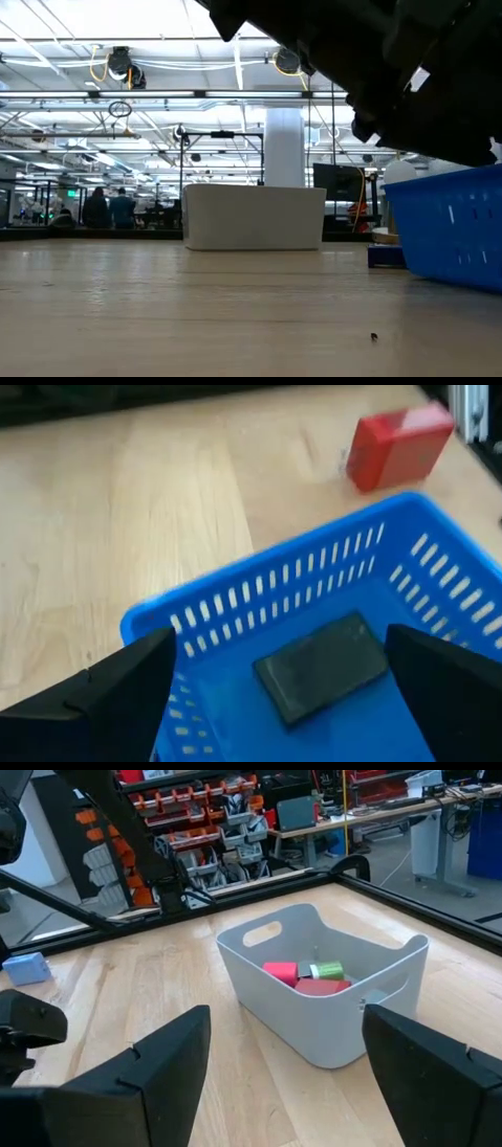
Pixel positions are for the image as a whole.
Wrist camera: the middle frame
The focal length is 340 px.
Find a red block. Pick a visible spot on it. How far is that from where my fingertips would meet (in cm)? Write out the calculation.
Where the fingertips would meet: at (279, 636), depth: about 11.0 cm
Red block: at (397, 448), depth: about 21.7 cm
Ahead = object depth - fingertip depth = 21.7 - 11.0 = 10.7 cm
Right of the fingertips: about 8.6 cm
Down from the fingertips: about -10.2 cm
Total distance = sqrt(ahead^2 + right^2 + down^2) = sqrt(10.7^2 + 8.6^2 + (-10.2)^2) = 17.1 cm
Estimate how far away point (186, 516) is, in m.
0.238
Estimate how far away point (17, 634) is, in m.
0.195
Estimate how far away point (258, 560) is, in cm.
14.6
